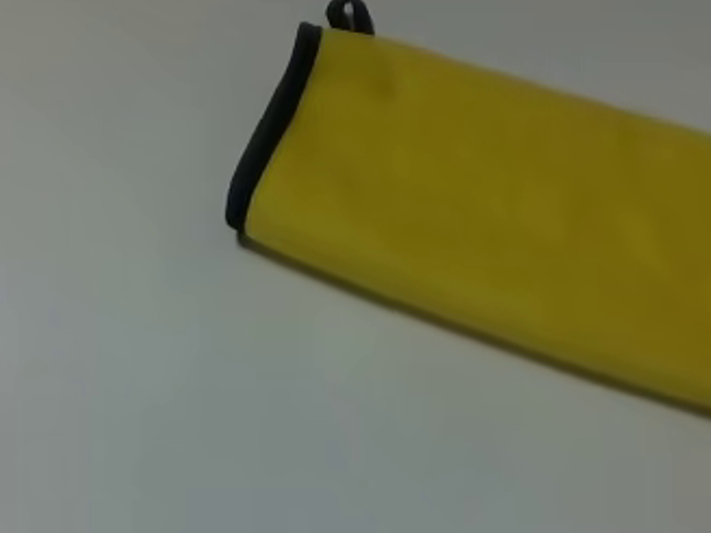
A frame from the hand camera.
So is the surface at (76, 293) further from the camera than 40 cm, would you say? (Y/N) Y
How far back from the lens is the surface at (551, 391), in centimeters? Approximately 57 cm
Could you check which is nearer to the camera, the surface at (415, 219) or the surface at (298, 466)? The surface at (298, 466)
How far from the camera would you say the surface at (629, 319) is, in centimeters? Approximately 57 cm
